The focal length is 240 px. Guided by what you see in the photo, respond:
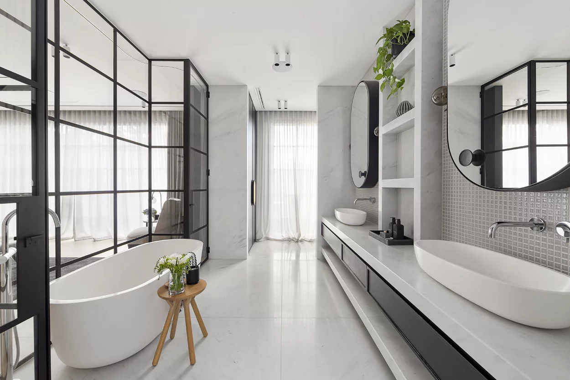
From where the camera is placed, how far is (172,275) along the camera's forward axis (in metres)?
1.53

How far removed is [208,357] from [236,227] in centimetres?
213

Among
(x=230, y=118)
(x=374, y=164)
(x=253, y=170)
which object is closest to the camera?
(x=374, y=164)

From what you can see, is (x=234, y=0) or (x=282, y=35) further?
(x=282, y=35)

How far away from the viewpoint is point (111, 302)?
1.34 m

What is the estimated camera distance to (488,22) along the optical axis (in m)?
1.08

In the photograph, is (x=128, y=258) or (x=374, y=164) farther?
(x=374, y=164)

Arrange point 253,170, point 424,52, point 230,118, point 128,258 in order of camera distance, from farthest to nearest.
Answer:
point 253,170 > point 230,118 > point 128,258 > point 424,52

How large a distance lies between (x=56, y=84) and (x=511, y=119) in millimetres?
2569

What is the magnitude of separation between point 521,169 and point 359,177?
2.05m

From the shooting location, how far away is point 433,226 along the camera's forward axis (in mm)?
1570

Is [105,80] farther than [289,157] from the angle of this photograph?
No

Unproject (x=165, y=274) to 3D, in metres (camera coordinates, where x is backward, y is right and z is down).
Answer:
(-1.67, -0.83, 0.59)

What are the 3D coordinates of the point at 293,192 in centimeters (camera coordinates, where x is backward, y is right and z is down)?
(-466, 16, 4)

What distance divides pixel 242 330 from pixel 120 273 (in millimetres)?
1227

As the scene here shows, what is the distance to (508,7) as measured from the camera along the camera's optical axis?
993mm

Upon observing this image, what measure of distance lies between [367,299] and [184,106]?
2776 mm

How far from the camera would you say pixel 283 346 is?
1640 mm

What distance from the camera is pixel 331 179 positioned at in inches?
138

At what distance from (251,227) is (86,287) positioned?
2634mm

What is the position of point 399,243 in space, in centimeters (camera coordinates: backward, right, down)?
(-167, 80, 38)

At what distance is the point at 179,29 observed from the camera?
89.4 inches

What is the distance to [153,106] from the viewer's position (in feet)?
9.05
